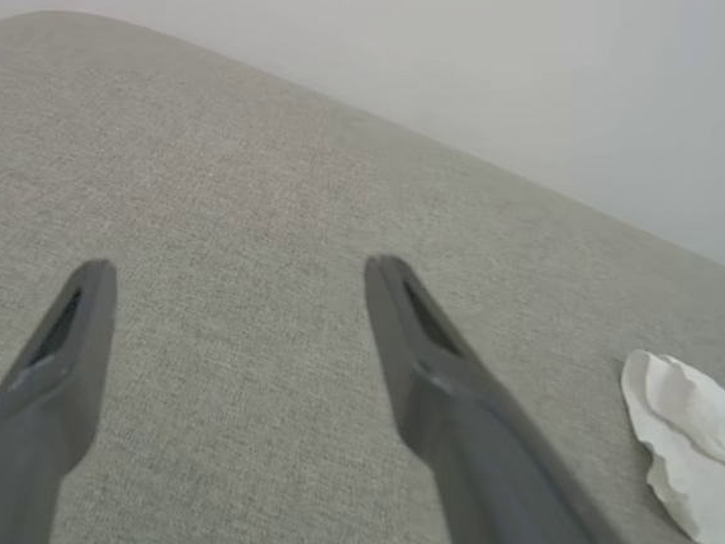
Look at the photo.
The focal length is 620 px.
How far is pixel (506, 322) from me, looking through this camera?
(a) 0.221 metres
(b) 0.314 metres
b
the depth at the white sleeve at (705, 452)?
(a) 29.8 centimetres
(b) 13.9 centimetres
a
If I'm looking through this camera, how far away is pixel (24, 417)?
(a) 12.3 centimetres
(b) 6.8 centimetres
b
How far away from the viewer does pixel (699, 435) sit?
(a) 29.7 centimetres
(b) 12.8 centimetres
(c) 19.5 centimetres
a
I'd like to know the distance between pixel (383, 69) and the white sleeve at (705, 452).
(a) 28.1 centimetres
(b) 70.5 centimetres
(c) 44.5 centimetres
c
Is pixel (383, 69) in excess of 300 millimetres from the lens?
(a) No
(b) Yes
b
